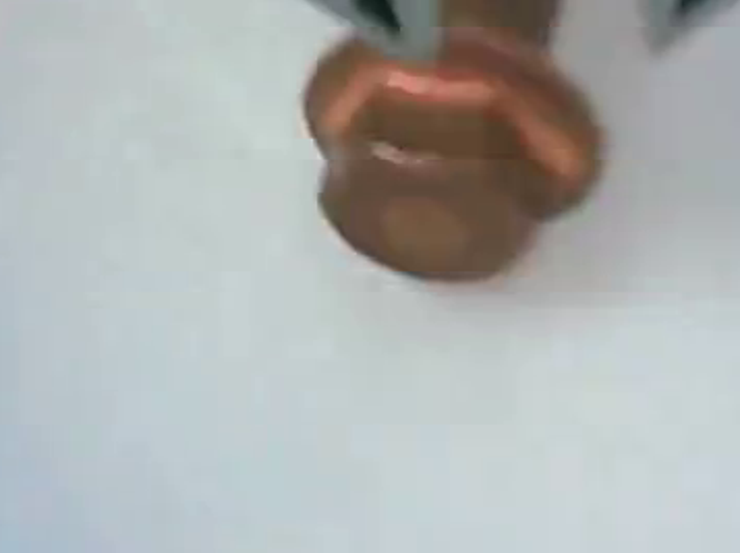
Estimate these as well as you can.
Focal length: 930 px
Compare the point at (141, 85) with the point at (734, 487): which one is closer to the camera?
the point at (141, 85)
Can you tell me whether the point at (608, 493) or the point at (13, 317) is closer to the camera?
the point at (13, 317)
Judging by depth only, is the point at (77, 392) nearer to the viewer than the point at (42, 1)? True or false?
false
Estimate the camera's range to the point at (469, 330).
approx. 7.2 inches
